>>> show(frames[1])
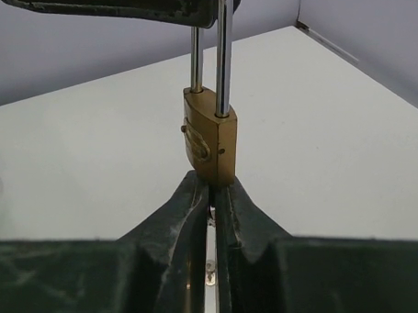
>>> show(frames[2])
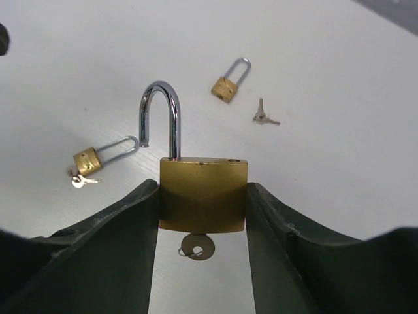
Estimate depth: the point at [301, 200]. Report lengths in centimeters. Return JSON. {"value_cm": 33.5}
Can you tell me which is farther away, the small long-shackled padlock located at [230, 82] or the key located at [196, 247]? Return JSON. {"value": "small long-shackled padlock"}
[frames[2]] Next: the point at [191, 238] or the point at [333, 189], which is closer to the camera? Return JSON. {"value": "point at [191, 238]"}
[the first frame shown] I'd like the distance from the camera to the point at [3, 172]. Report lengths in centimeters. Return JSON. {"value_cm": 54.3}
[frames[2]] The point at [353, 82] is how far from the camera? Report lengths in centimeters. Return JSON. {"value_cm": 38.3}
